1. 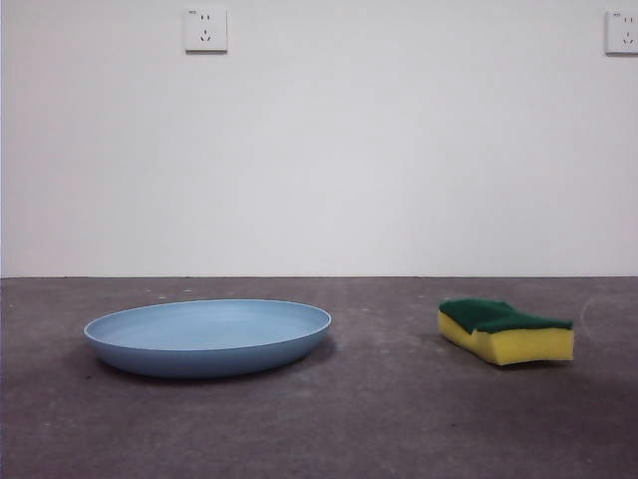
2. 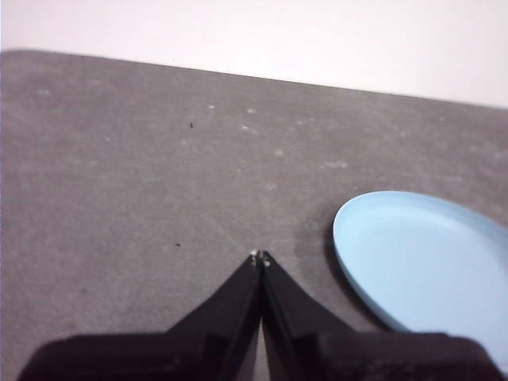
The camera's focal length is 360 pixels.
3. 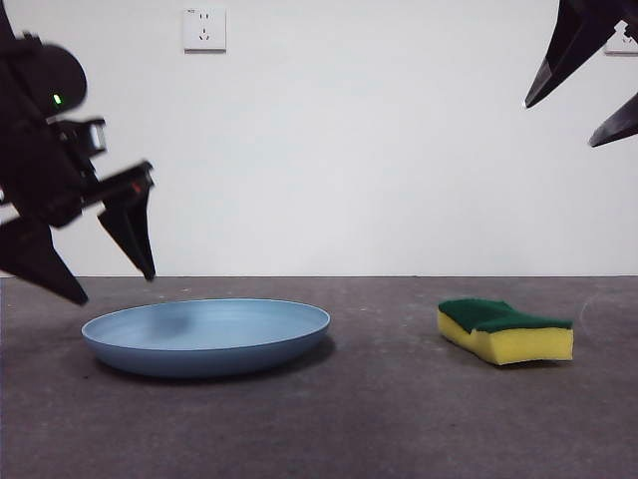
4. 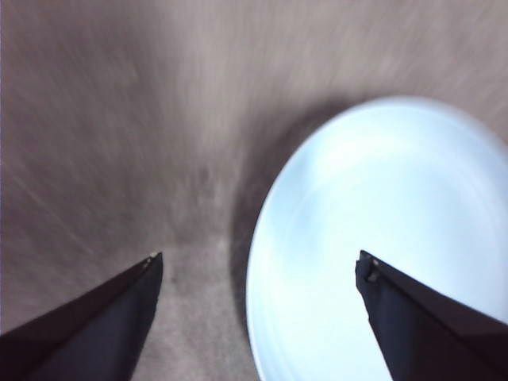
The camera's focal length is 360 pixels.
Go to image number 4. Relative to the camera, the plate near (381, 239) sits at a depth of 8.5 inches.
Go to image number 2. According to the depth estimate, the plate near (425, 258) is 13.4 inches from the camera.
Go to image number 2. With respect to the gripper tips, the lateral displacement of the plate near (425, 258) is 6.1 inches right.
